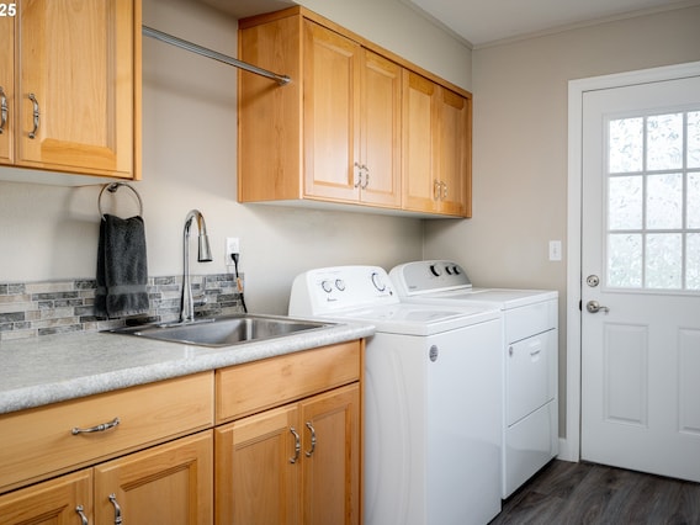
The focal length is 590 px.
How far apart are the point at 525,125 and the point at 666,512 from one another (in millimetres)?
2120

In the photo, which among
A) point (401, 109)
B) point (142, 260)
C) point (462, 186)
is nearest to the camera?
point (142, 260)

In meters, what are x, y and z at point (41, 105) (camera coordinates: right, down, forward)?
(-0.76, -0.39, 1.46)

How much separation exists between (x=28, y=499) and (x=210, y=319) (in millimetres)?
1088

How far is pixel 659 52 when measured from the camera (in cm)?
306

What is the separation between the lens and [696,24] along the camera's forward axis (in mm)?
2962

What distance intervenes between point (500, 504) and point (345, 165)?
5.44ft

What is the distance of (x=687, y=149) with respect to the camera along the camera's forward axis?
300 cm

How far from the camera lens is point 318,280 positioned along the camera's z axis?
98.2 inches

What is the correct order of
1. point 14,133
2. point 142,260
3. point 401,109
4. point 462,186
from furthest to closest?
point 462,186
point 401,109
point 142,260
point 14,133

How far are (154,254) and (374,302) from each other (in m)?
1.04

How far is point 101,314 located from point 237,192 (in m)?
0.78

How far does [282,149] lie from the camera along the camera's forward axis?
2332 mm

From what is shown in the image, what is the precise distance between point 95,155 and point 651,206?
2708 mm

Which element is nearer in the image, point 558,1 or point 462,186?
point 558,1

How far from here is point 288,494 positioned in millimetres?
1787

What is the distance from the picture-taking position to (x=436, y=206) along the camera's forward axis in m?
3.23

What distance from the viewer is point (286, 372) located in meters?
1.78

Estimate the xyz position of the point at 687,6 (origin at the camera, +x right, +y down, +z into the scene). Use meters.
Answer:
(1.70, -1.29, 2.97)

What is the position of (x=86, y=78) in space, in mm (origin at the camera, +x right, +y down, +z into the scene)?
(-691, -484, 1562)

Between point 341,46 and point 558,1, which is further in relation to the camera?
point 558,1

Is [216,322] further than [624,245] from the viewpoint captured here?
No

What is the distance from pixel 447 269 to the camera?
136 inches
